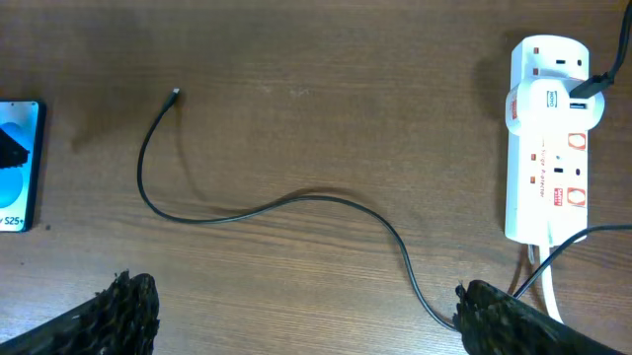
1. If I'm looking through this camera, how far away is the white adapter at [549, 118]?
(A) 279 millimetres (B) 597 millimetres
A
2. Is the white adapter at [549, 118] sitting left or right of the fingertips?
(A) left (B) right
B
